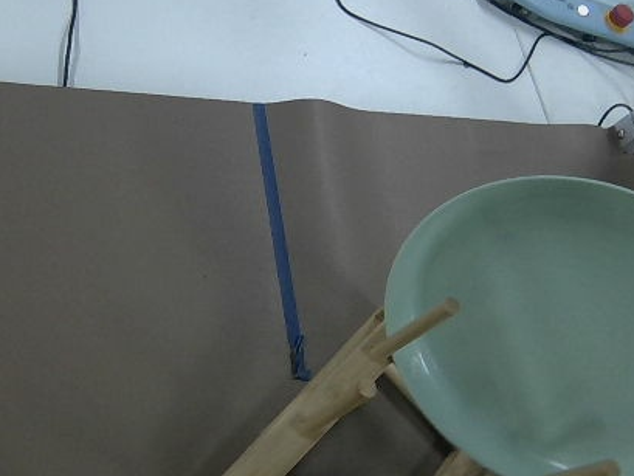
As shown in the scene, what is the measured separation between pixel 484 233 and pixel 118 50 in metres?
0.42

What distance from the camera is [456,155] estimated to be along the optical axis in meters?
0.63

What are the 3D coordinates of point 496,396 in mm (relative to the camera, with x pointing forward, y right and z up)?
(431, 104, -92)

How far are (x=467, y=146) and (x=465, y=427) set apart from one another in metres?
0.28

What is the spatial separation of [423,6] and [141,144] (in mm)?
474

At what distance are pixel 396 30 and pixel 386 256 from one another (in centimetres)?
37.1

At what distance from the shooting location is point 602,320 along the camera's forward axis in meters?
0.42

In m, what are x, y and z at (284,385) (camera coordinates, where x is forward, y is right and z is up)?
(0.480, -0.022, -0.097)

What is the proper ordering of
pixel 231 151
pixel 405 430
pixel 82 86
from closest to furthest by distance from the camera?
pixel 405 430, pixel 231 151, pixel 82 86

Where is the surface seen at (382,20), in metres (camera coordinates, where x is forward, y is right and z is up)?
(0.820, 0.074, 0.249)

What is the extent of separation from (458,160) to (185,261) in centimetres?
26.3

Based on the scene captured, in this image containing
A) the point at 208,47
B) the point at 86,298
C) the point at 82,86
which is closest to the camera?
the point at 86,298

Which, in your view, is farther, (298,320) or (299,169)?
(299,169)

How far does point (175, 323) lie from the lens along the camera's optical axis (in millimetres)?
469

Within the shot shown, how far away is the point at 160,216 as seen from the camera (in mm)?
496

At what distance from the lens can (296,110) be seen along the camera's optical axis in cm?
58.0

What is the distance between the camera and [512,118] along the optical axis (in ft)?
2.73

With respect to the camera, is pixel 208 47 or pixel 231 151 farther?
pixel 208 47

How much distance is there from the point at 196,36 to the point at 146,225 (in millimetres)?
294

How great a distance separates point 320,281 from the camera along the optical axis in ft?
1.72

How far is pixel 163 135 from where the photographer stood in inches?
20.61

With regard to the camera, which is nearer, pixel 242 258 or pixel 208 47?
pixel 242 258

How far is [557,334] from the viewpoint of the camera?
1.405 ft
